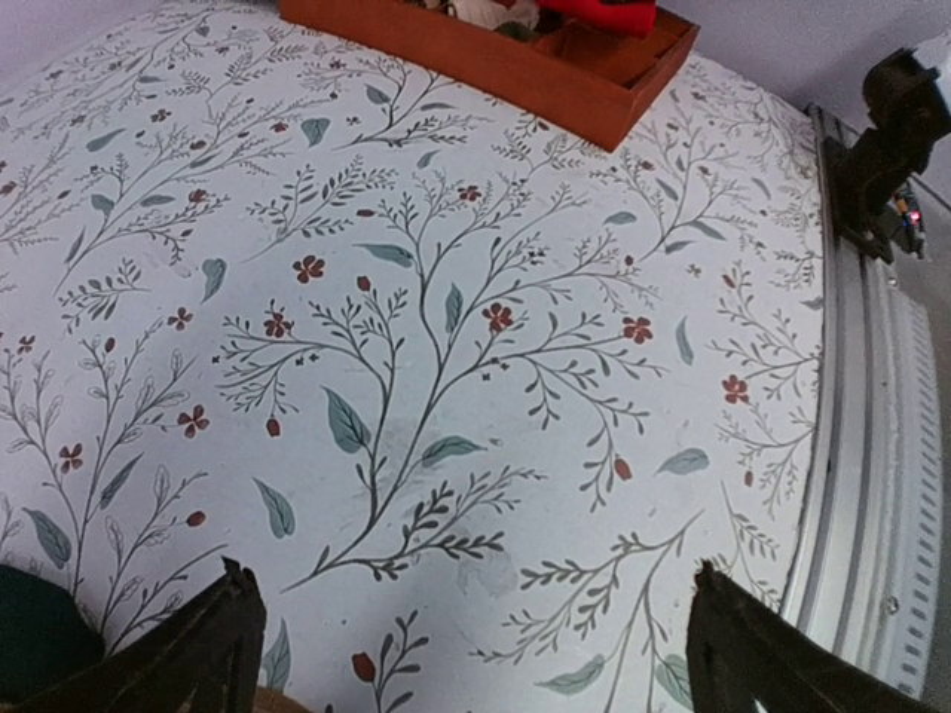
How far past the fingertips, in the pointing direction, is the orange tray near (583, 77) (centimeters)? 29.0
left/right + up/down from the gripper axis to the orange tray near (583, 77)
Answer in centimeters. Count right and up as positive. (+7.4, +12.2)
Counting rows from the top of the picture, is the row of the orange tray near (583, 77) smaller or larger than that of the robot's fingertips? smaller
